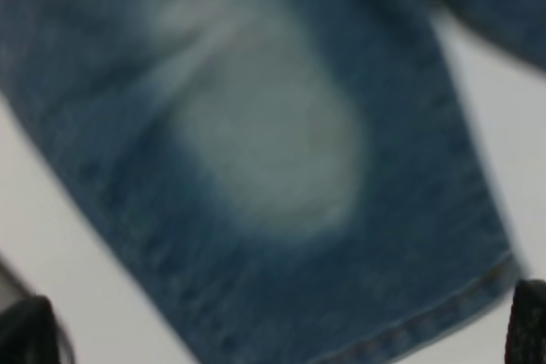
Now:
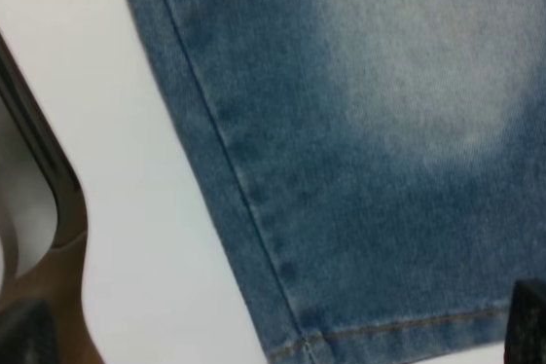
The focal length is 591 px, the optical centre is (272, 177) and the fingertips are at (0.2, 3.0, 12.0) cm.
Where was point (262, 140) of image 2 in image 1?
[183, 254]
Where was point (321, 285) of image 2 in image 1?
[258, 348]
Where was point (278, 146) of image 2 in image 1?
[196, 255]
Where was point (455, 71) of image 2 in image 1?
[305, 169]
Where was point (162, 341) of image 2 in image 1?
out of view
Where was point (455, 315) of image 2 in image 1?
[367, 342]
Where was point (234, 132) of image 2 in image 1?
[161, 253]
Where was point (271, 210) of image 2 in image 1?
[203, 301]
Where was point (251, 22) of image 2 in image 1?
[151, 178]
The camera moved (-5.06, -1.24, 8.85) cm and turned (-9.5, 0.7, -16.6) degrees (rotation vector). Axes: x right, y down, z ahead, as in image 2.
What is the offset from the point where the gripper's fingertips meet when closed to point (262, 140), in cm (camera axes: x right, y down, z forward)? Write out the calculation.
In image 1: (183, 254)
Lens distortion: small
With the camera's turn undone = (183, 254) rotated by (9.5, -0.7, 16.6) degrees = (172, 127)
Parallax in x = 172 - 262 = -90 px
Pixels from centre = 172 - 272 = -100 px
Depth = (focal length * move right - pixels from centre * move ahead) / parallax = (591 * (-5.06) - (-100) * 8.85) / (-90) = (-2990.46 - (-885)) / (-90) = -2105.46 / (-90) = 23.4 cm
Right of the camera = (x - centre x) * depth / focal length = (262 - 272) * 23.4 / 591 = -0.4 cm
Down from the camera = (y - centre y) * depth / focal length = (140 - 177) * 23.4 / 591 = -1.5 cm
From the fingertips = (right, down, depth) - fingertips = (-0.4, -1.5, 23.4) - (0.2, 3.0, 12.0) = (-0.6, -4.5, 11.4) cm
Would closing now pinch that exact spot? no
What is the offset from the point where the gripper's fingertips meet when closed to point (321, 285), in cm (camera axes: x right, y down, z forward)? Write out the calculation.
In image 1: (258, 348)
Lens distortion: small
With the camera's turn undone = (258, 348) rotated by (9.5, -0.7, 16.6) degrees = (218, 236)
Parallax in x = 218 - 321 = -103 px
Pixels from centre = 218 - 272 = -54 px
Depth = (focal length * move right - pixels from centre * move ahead) / parallax = (591 * (-5.06) - (-54) * 8.85) / (-103) = (-2990.46 - (-477.9)) / (-103) = -2512.56 / (-103) = 24.4 cm
Right of the camera = (x - centre x) * depth / focal length = (321 - 272) * 24.4 / 591 = 2.0 cm
Down from the camera = (y - centre y) * depth / focal length = (285 - 177) * 24.4 / 591 = 4.5 cm
From the fingertips = (right, down, depth) - fingertips = (2.0, 4.5, 24.4) - (0.2, 3.0, 12.0) = (1.8, 1.5, 12.4) cm
Would closing now pinch that exact spot? no
